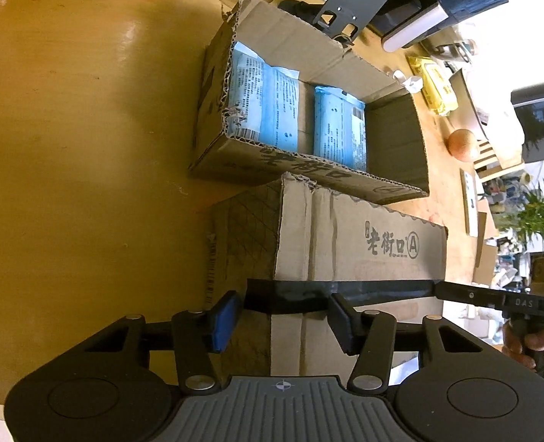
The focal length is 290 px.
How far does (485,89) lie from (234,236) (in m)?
0.644

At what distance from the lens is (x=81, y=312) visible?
15.5 centimetres

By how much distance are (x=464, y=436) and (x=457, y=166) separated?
68.4cm

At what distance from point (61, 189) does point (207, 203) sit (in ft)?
0.373

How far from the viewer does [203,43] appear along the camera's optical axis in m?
0.227

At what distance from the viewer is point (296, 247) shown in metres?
0.149

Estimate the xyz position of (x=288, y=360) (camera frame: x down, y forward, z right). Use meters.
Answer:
(0.073, 0.137, 0.008)

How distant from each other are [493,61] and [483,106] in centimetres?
13.2

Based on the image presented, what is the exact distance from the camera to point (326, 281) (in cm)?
15.8

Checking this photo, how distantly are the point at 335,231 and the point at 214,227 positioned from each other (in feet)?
0.298

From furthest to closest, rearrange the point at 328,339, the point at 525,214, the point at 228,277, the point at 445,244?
the point at 525,214 → the point at 445,244 → the point at 228,277 → the point at 328,339

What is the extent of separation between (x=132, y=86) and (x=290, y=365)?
8.94 inches

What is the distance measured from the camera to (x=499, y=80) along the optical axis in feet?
1.402

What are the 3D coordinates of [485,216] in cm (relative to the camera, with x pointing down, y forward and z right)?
(-2.1, 64.0, 60.3)

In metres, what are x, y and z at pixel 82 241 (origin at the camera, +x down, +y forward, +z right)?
(0.012, 0.162, -0.129)

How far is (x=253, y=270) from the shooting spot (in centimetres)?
15.4

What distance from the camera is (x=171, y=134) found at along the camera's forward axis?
8.10 inches

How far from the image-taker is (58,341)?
14.1 centimetres

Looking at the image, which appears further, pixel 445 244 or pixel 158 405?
pixel 445 244

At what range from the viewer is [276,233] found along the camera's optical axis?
0.144m

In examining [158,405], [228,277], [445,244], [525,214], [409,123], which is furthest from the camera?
[525,214]

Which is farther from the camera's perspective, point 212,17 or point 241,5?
point 212,17

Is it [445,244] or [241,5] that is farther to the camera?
[445,244]
